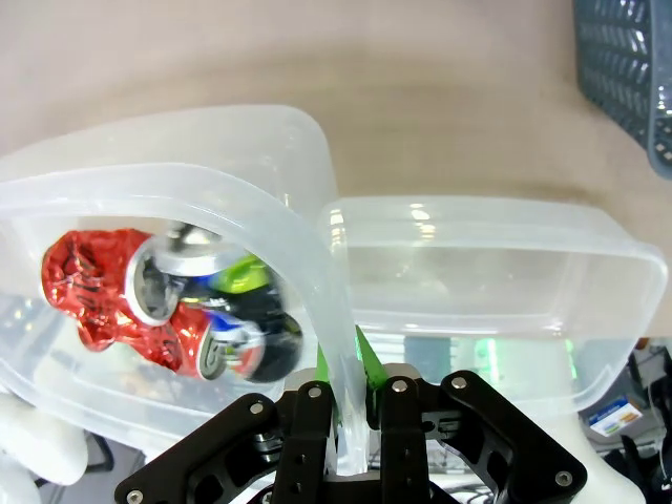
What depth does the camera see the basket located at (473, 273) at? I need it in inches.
Approximately 14.2 in.

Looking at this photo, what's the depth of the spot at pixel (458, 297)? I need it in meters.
It's 0.380 m away.

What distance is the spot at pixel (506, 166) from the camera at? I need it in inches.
That's 11.5 in.

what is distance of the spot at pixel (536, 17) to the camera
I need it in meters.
Roughly 0.214 m.

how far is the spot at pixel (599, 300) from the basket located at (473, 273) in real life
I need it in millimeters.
roughly 141 mm

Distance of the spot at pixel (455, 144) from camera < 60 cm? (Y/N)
Y.

